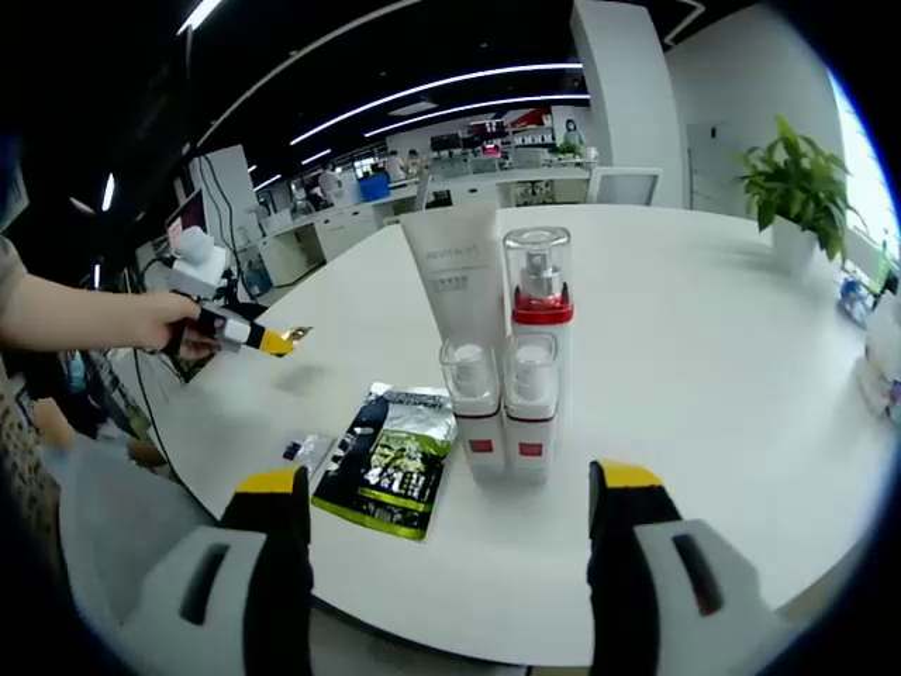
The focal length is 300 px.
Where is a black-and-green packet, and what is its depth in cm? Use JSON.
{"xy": [380, 482], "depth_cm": 22.3}
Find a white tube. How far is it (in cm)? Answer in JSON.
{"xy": [455, 240], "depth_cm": 16.7}
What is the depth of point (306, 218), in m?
3.102
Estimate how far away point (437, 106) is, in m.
4.248
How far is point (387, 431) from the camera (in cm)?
26.9
